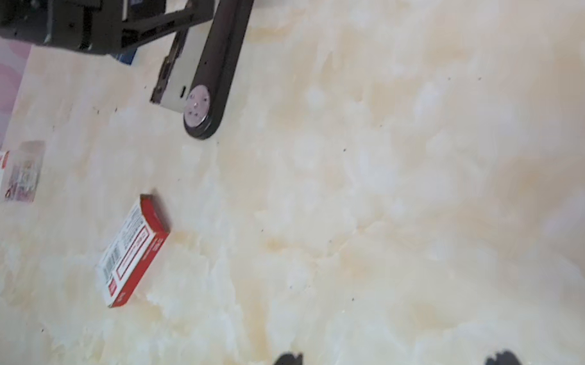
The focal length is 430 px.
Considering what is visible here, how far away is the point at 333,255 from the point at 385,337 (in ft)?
0.16

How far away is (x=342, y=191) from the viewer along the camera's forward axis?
23.6cm

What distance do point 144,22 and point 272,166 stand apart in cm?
10.2

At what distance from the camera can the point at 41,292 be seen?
478mm

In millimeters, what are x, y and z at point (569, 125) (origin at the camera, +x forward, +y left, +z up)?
(154, -112, 21)

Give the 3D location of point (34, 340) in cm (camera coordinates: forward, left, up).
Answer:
(47.2, 22.3, -12.9)

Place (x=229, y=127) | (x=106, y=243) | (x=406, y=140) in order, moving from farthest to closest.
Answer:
(x=106, y=243) → (x=229, y=127) → (x=406, y=140)

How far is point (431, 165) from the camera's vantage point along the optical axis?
0.20 meters

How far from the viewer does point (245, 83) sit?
0.31m

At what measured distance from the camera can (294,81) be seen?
274 millimetres

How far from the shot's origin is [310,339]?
9.44 inches

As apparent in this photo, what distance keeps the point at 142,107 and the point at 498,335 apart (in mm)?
334

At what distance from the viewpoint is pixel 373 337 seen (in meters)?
0.21

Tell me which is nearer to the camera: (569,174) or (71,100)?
(569,174)

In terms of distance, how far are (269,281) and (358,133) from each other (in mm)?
97

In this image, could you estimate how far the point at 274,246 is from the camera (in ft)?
0.88

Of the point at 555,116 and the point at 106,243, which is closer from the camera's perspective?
the point at 555,116

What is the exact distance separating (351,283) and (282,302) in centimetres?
4.9

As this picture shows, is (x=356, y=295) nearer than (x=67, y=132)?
Yes

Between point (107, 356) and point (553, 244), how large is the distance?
1.106ft

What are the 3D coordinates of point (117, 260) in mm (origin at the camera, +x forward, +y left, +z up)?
(368, 124, -51)

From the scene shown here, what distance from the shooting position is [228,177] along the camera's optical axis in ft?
1.01

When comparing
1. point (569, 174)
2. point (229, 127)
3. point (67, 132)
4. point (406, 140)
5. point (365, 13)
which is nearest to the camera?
point (569, 174)
